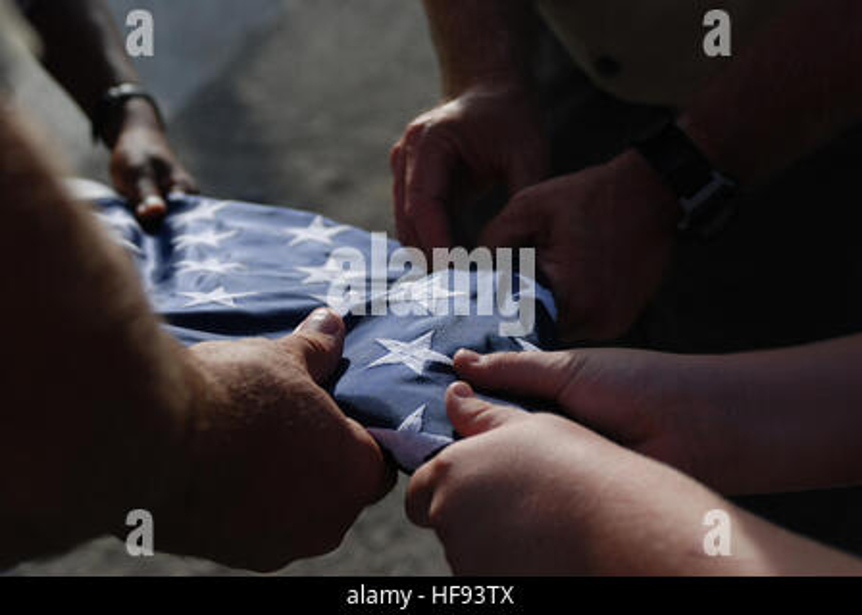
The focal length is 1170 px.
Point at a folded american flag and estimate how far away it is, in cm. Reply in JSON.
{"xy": [303, 279], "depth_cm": 74.4}
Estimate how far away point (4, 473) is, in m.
0.476
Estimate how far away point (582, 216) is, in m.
0.747
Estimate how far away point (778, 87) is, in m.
0.737
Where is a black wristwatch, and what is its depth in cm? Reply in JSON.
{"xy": [689, 179], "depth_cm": 75.1}
